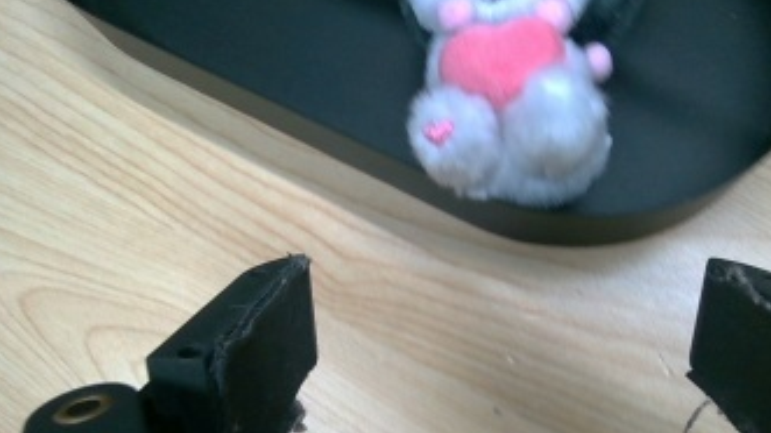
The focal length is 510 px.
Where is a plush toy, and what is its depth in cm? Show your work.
Position in the image: (508, 138)
Edges: (418, 97), (602, 97)
Apparent size = 602 - 418 = 184 px
Real size: about 4.8 cm
Distance = focal length * real size / apparent size = 510 * 4.8 / 184 = 13.3 cm
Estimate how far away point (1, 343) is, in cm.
17.1
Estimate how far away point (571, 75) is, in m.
0.128
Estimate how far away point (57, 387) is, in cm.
16.5
